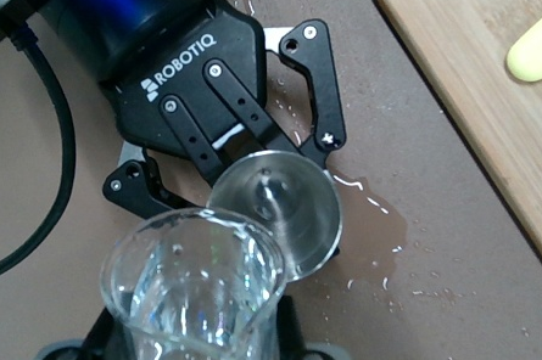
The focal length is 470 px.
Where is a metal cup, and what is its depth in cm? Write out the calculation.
Position in the image: (277, 189)
Opposite edges: (237, 162), (334, 250)
Span in the image = √((334 - 237)² + (250 - 162)²) = 131 px
Real span ≈ 5.1 cm
Distance = focal length · real span / span in the image = 470 · 5.1 / 131 = 18.3 cm
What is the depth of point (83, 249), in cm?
30.7
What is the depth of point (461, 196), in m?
0.257
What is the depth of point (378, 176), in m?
0.268
